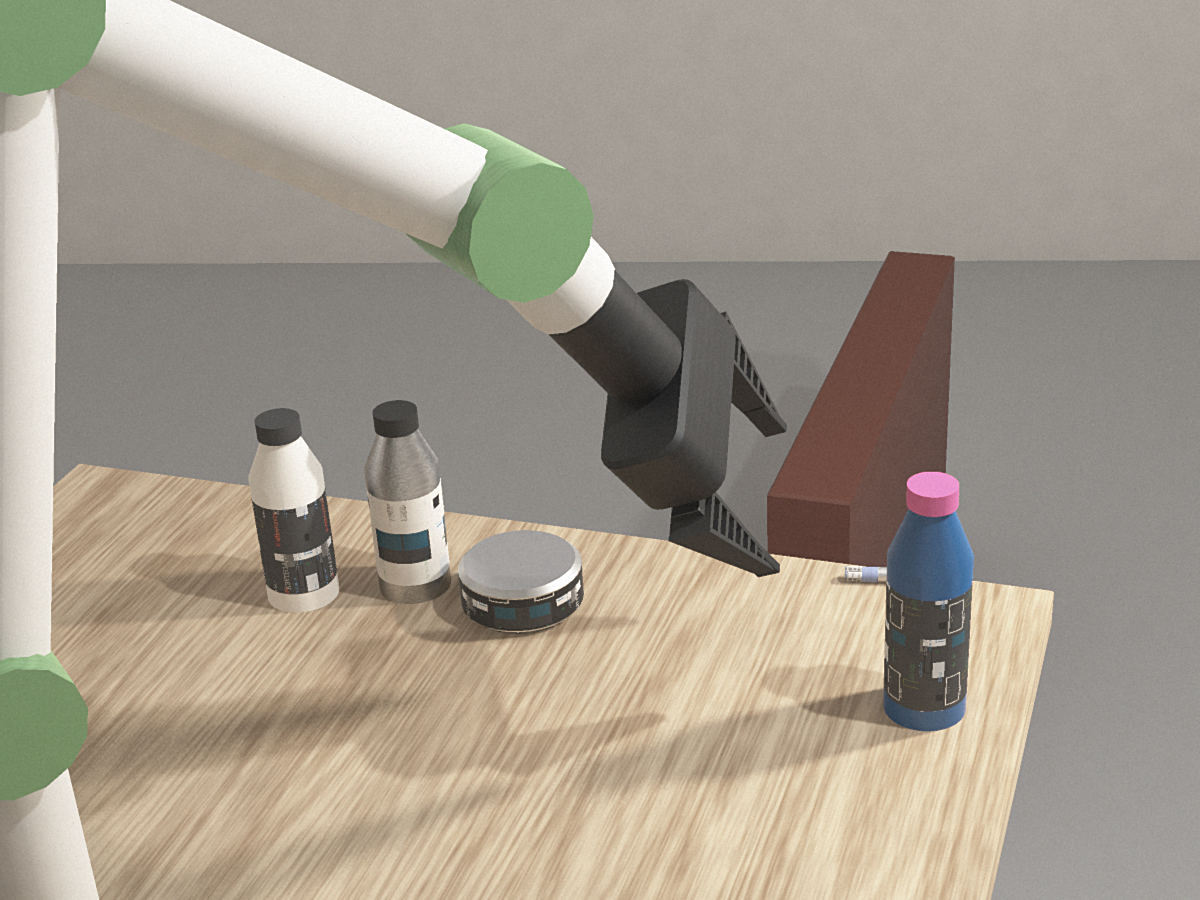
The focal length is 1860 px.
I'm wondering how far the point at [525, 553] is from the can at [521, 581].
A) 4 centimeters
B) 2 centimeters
A
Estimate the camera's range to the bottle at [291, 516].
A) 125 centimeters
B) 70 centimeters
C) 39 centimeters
A
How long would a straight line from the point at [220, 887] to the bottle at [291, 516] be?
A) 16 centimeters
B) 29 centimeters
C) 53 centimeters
B
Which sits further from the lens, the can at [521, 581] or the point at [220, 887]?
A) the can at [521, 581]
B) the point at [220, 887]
A
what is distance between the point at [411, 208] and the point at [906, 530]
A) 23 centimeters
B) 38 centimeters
B
